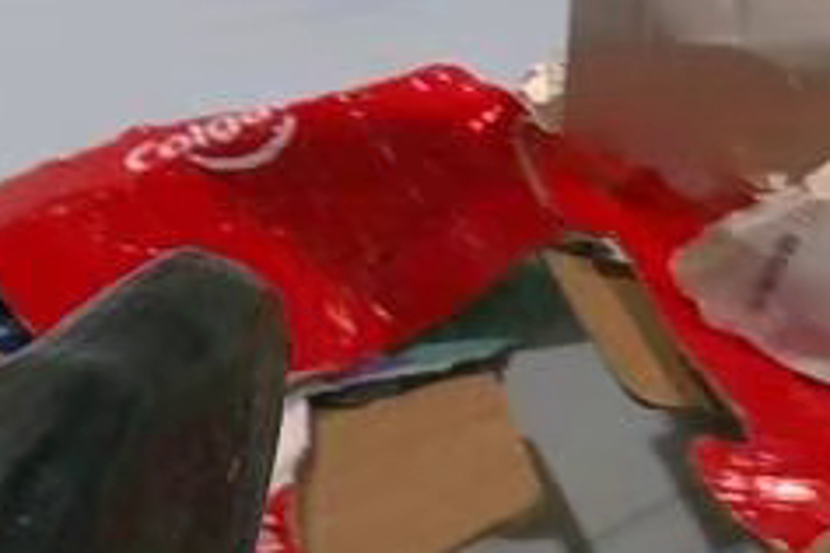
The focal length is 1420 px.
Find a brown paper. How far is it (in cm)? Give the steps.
Pixel: (422, 470)
Edge pixels: (302, 530), (518, 440)
Size in the image = sqrt((518 - 302)**2 + (530 - 440)**2) = 234 px
True size ~ 3.3 cm
Depth = focal length * true size / size in the image = 1420 * 3.3 / 234 = 20.0 cm
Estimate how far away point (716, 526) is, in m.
0.24
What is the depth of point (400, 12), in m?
0.43
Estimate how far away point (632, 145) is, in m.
0.26
